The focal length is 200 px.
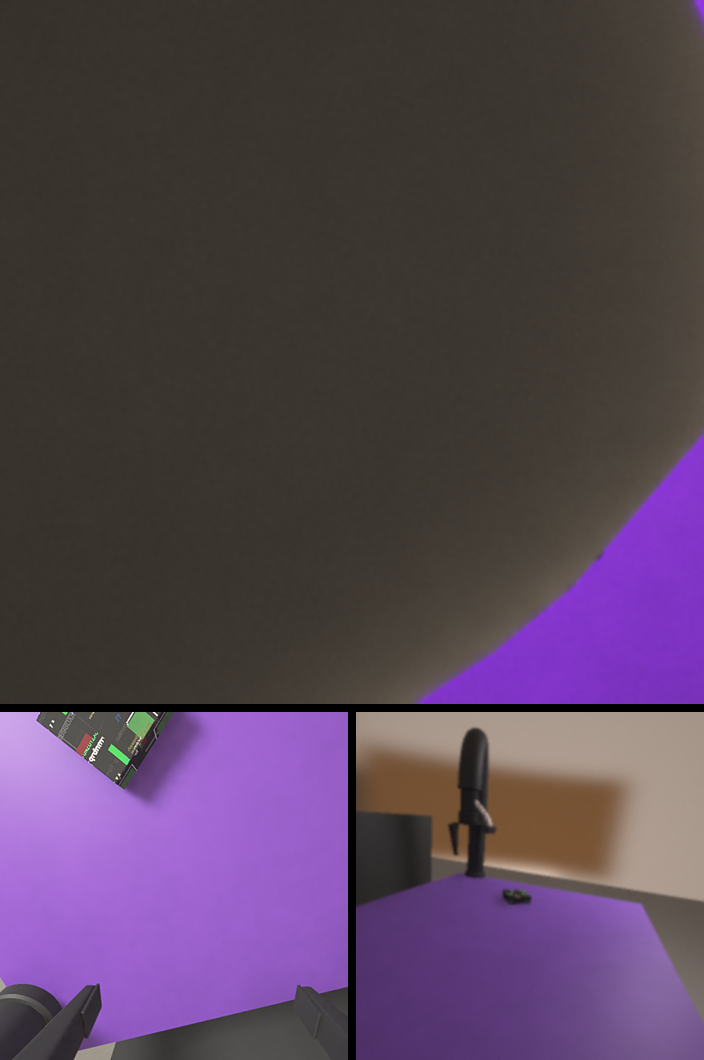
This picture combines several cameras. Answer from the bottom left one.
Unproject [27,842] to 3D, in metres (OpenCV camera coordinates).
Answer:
(-0.154, -0.045, 0.220)

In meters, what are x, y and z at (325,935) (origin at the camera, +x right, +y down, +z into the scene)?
(0.178, 0.057, 0.232)

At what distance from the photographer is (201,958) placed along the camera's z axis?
247mm

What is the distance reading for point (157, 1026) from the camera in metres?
0.28

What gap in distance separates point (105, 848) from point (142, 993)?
18.6cm

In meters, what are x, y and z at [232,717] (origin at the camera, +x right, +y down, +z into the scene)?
(0.053, -0.152, 0.182)

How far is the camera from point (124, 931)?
0.793 feet

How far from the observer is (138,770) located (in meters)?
0.20

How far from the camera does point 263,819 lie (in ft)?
0.67

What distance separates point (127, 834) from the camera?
21.2 centimetres

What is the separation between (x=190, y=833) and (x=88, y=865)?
0.373 feet

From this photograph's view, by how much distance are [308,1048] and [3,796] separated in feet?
1.81

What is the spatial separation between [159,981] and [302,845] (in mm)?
228

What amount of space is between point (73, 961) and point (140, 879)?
0.14 meters

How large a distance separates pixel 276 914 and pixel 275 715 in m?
0.19

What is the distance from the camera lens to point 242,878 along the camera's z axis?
0.22 metres

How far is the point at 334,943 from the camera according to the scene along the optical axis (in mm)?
235

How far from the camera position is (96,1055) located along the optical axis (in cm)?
145.7
